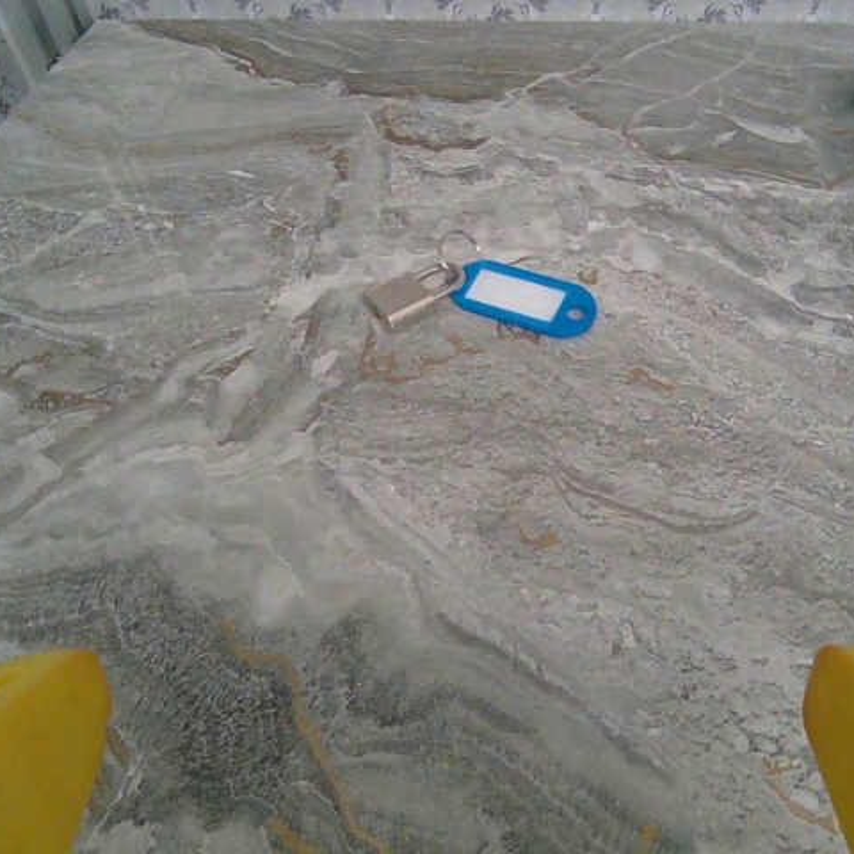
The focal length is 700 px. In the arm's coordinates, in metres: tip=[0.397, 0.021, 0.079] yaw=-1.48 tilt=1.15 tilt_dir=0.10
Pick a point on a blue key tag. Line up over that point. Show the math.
Blue key tag: pixel (523, 298)
Where the gripper would land: (459, 799)
Offset right in the picture ≈ 0.022 m
Offset up in the picture ≈ 0.143 m
Picture right, in the arm's axes = (cos(yaw), sin(yaw)) = (cos(-1.48), sin(-1.48)) = (0.091, -0.996)
Picture up, in the arm's axes = (-sin(yaw), cos(yaw)) = (0.996, 0.091)
Move = offset right × picture right + offset up × picture up = 0.022 × (0.091, -0.996) + 0.143 × (0.996, 0.091) = (0.144, -0.009) m
New position = tip + move = (0.397, 0.021) + (0.144, -0.009) = (0.541, 0.012) m
Distance to move = √(0.144² + (-0.009)²) = 0.144 m
Lined up before the move (within 0.02 m)? 0.144 ≥ 0.02, so no
